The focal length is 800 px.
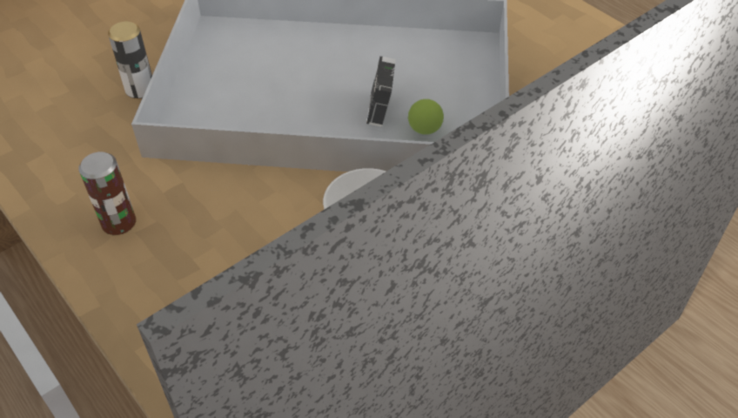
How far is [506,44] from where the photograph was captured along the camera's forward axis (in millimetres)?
1405

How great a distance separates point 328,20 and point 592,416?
1003mm

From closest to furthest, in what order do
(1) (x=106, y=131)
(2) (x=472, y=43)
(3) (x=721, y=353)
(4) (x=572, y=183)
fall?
(4) (x=572, y=183), (1) (x=106, y=131), (2) (x=472, y=43), (3) (x=721, y=353)

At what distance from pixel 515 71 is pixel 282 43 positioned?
0.444 metres

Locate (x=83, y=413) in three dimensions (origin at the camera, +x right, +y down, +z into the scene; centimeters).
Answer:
(-61.8, 44.2, 173.0)

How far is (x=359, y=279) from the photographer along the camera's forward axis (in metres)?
0.727

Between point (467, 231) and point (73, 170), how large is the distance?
77.1 centimetres

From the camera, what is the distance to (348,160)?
1287 mm

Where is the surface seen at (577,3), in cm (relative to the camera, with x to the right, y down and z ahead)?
(42.1, -41.4, 161.3)

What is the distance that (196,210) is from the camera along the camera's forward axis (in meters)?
1.253

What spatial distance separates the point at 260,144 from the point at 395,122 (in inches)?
9.68

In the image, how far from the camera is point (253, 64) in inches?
58.43

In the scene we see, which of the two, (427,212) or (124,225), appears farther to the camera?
(124,225)

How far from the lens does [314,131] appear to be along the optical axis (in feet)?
4.478

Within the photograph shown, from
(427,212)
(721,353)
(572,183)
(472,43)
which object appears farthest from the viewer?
(721,353)

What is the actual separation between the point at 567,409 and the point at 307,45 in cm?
91.5

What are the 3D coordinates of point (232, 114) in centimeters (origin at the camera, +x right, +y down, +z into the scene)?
(-23.8, -16.5, 139.5)

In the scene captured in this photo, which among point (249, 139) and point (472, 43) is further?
point (472, 43)

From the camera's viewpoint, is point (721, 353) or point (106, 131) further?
point (721, 353)

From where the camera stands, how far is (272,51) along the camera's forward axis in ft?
4.953

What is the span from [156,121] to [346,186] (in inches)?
14.55

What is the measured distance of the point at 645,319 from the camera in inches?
64.57

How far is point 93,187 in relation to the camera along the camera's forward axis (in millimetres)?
1134
